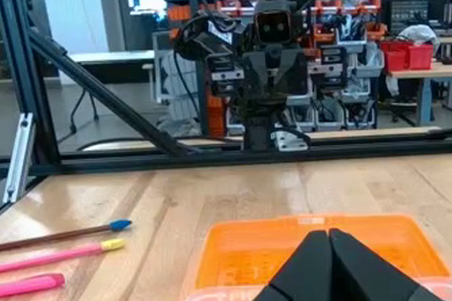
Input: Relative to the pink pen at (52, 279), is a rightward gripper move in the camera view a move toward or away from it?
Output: away from
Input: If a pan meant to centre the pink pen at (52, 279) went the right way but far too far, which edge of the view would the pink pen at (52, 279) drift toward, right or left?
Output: right
